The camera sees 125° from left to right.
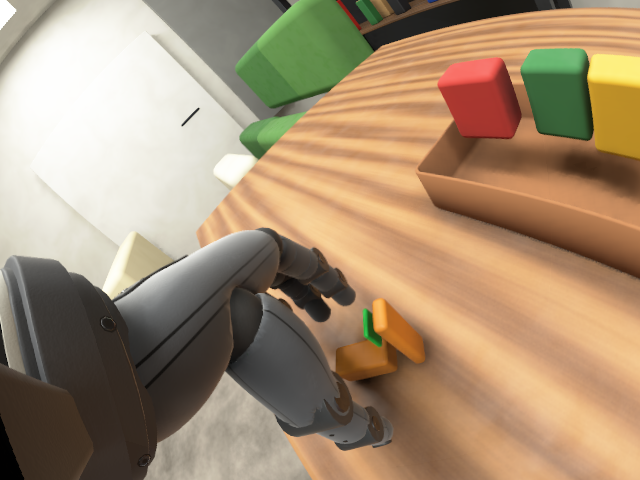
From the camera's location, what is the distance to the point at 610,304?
108 millimetres

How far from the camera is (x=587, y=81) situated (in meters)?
0.10

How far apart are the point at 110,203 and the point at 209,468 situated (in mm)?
2386

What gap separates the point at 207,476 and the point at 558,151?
5.750ft

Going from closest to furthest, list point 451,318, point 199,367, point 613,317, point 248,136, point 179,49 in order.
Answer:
point 199,367 < point 613,317 < point 451,318 < point 248,136 < point 179,49

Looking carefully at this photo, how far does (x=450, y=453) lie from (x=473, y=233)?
0.16m

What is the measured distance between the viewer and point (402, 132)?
14.40 inches

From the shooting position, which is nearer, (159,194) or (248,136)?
(248,136)

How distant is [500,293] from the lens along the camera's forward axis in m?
0.17

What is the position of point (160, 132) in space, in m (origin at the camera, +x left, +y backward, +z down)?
(1.488, -2.343, -1.003)

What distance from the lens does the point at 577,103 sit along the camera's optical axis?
0.371 feet

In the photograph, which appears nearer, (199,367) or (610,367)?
(199,367)

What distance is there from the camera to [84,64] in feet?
5.90

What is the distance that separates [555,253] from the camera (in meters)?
0.15

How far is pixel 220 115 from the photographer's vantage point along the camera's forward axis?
2571 millimetres

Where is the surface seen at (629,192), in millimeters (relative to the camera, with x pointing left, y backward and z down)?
(-219, -123, -34)

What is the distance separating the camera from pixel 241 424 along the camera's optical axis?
3.965 feet

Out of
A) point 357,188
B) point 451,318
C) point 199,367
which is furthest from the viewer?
point 357,188

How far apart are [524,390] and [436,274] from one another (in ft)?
0.35

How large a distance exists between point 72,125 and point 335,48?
2.52 m

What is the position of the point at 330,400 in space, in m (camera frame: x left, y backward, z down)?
(-0.004, -0.092, 0.056)

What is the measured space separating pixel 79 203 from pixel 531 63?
3.14 metres

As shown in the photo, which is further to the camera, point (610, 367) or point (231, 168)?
point (231, 168)
